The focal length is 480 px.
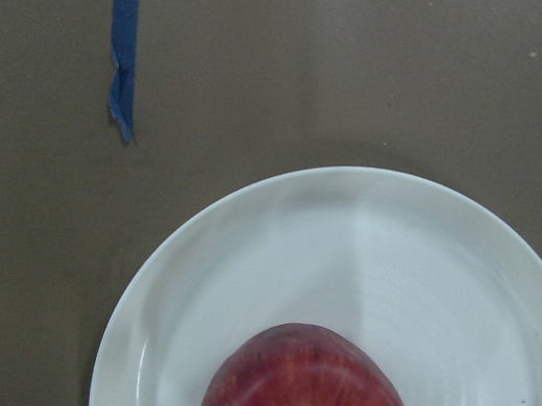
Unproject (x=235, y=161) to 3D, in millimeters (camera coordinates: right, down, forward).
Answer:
(-14, -16, 192)

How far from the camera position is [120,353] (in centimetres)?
17.7

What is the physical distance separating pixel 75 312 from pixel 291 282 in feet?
0.282

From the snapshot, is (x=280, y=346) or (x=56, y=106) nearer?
(x=280, y=346)

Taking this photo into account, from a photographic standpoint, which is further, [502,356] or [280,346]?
[502,356]

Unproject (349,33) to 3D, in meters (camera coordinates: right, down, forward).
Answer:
(0.031, -0.066, 0.191)

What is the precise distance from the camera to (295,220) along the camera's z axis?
185 millimetres

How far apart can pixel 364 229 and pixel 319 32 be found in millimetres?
79

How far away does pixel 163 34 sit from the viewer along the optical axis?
0.191 meters

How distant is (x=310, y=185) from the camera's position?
0.178m

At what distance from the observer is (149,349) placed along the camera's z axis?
18.4 centimetres

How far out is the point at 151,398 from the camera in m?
0.187

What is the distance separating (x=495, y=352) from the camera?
0.187 meters

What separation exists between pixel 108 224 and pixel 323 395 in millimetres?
108

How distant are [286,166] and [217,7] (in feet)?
0.218

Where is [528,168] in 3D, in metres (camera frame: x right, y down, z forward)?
(0.104, -0.014, 0.192)

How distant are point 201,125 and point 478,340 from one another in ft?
0.455

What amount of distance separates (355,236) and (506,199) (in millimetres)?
64

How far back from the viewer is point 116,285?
19.3 cm

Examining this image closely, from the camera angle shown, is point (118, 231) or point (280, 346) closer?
point (280, 346)

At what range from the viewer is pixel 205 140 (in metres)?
0.192
